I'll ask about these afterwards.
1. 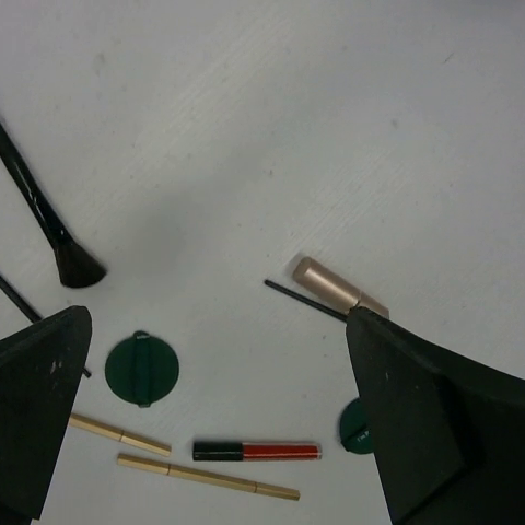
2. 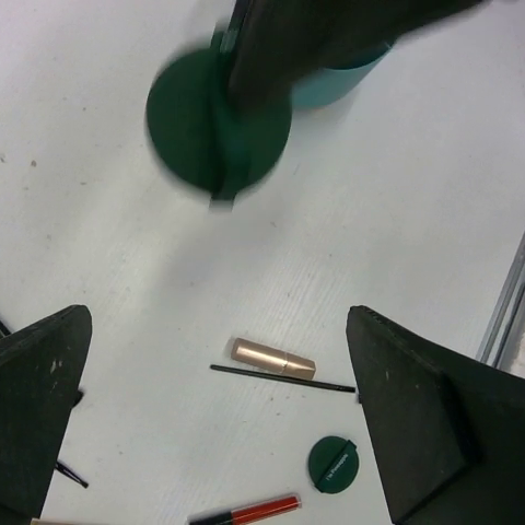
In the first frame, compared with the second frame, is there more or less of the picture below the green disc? more
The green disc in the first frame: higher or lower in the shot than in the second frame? higher
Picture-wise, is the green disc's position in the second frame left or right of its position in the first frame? right
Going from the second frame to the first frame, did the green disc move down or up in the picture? up
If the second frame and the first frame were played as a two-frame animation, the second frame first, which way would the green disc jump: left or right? left
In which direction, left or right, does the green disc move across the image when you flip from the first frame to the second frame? right
